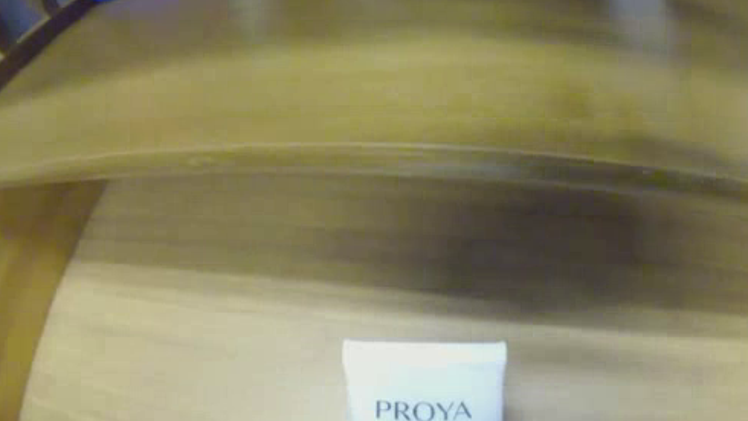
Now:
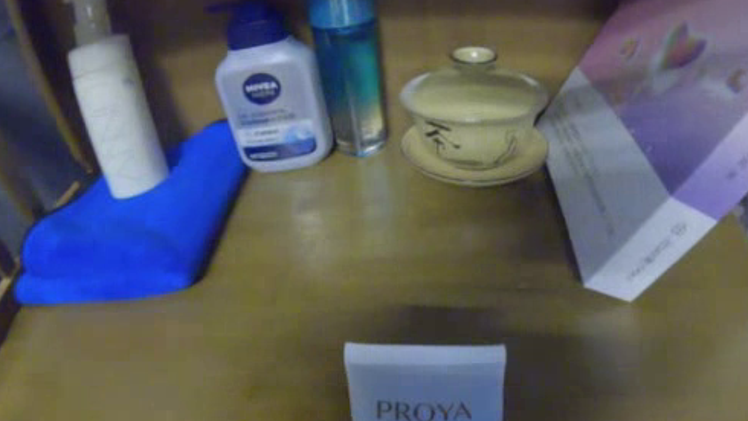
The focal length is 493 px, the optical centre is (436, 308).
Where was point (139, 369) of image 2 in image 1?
[199, 4]
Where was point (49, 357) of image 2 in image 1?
[110, 25]
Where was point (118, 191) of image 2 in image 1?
out of view
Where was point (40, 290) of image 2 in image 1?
out of view
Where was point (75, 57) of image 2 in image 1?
out of view
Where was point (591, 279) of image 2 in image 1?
out of view
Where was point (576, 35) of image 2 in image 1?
out of view
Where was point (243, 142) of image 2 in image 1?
out of view
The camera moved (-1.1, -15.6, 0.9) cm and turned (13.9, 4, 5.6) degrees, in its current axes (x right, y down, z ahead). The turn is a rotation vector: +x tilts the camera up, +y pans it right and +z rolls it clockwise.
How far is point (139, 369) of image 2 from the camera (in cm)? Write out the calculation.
Same point in image 1: (199, 4)
Lens distortion: too large to triangulate
Depth ≈ 20.5 cm
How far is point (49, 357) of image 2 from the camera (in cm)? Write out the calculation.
Same point in image 1: (110, 25)
Lens distortion: too large to triangulate
Depth ≈ 20.9 cm
